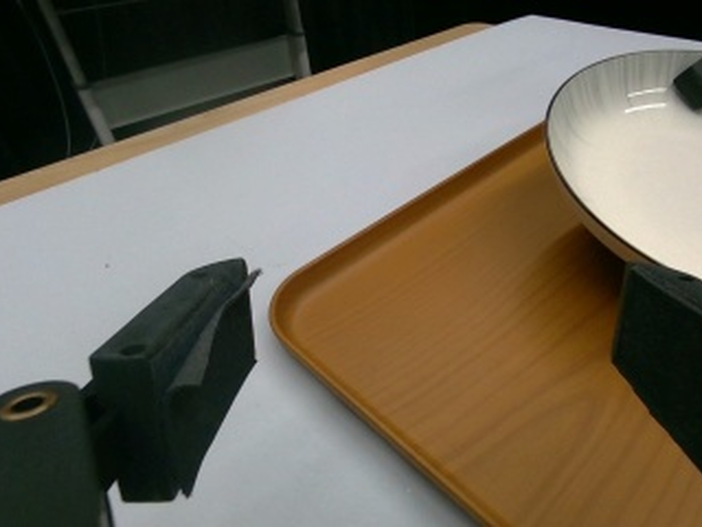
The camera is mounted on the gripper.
[request] Straight-line distance, the surface at (64, 115) to the surface at (630, 34)?
(1) 157.3cm (2) 334.1cm
[reply] 1
[request] The surface at (448, 233) and the surface at (159, 95): distance?
(1) 76.8cm (2) 166.2cm (3) 35.5cm
[reply] 2
[request] Depth of the surface at (165, 394) from the viewer?
(1) 6.6cm (2) 13.1cm (3) 9.3cm (4) 4.7cm
[reply] 1
[request] From the viewpoint of this shot, is the surface at (630, 34) under 40cm away?
(1) No (2) Yes
[reply] 1
[request] What is the depth value of the surface at (672, 247)?
(1) 21.1cm (2) 5.6cm (3) 2.9cm (4) 10.9cm
[reply] 1
[request] What is the distance between the camera and the surface at (575, 31)?
(1) 13.3cm (2) 121.5cm (3) 27.7cm (4) 58.1cm
[reply] 4
[request] Is it the surface at (64, 115) or the surface at (448, 233) that's closer to the camera?
(1) the surface at (64, 115) (2) the surface at (448, 233)
[reply] 2
[request] Taking depth into account, what's the distance between the surface at (165, 394) and the surface at (672, 247)?
(1) 40.2cm (2) 22.9cm
[reply] 2
